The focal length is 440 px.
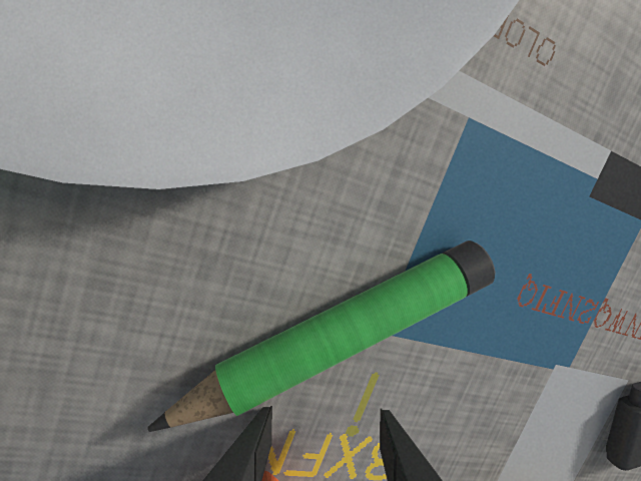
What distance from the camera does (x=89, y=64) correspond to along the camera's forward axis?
9.1 centimetres

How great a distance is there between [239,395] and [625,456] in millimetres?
186

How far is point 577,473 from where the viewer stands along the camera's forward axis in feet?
0.685

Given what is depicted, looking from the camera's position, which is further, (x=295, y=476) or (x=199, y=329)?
(x=295, y=476)

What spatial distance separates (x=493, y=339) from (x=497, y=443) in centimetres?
5.2

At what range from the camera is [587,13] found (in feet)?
0.449

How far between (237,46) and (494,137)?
0.085 metres

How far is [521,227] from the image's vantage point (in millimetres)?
154

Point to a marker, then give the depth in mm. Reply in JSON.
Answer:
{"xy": [334, 336], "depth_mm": 126}

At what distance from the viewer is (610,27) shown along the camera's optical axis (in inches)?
5.55

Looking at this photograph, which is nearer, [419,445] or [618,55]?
[618,55]

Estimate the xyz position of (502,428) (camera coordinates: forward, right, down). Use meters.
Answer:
(0.182, 0.075, 0.078)

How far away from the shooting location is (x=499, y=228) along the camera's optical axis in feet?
0.495

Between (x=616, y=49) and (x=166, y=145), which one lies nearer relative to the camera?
(x=166, y=145)

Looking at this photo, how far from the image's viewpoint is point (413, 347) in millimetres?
155

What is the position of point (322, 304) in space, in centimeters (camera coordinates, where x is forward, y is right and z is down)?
(13.8, 0.0, 2.0)

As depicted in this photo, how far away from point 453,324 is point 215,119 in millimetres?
108

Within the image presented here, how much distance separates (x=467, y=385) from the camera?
0.553 ft
